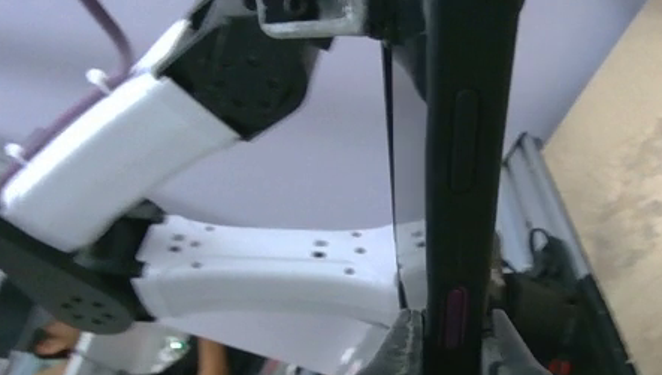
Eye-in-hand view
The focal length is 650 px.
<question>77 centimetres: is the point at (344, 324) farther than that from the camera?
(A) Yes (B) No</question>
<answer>(A)</answer>
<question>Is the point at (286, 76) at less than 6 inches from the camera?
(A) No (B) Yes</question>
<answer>(A)</answer>
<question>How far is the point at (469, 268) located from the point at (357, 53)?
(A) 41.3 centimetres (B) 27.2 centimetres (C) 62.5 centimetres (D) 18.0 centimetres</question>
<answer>(C)</answer>
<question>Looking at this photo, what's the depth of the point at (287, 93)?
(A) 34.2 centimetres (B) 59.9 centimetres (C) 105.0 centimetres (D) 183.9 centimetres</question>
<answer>(A)</answer>
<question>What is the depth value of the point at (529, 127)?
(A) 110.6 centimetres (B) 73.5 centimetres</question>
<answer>(B)</answer>
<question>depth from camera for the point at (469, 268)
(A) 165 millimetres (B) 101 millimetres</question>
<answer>(B)</answer>
